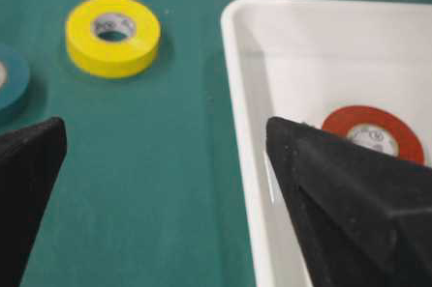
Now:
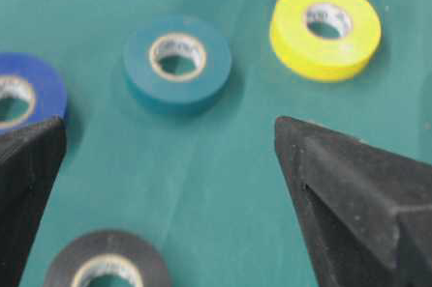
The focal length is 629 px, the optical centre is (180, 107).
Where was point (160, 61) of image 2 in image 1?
out of view
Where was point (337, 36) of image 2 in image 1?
[125, 39]
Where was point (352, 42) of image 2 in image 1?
[137, 41]
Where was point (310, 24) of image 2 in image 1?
[101, 33]
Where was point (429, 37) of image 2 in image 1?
[205, 29]
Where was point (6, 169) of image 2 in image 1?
on the gripper
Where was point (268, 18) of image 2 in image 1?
[63, 34]
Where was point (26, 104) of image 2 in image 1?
out of view
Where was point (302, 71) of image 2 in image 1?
[98, 73]
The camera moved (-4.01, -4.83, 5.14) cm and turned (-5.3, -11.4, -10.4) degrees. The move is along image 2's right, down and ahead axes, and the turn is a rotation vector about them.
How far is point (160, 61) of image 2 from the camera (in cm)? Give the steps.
Match in image 1: out of view, so can't triangulate
Estimated depth ~ 41.8 cm
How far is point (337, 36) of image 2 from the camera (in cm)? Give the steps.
Match in image 1: (125, 39)
Lens distortion: small
Corrected for the turn = (125, 39) rotated by (5.3, 11.4, 10.4) degrees = (269, -18)
Parallax in x = 269 - 337 = -68 px
Pixels from centre = 269 - 180 = 89 px
Depth = (focal length * move right - pixels from centre * move ahead) / parallax = (629 * (-4.01) - 89 * 5.14) / (-68) = (-2522.29 - 457.46) / (-68) = -2979.75 / (-68) = 43.8 cm
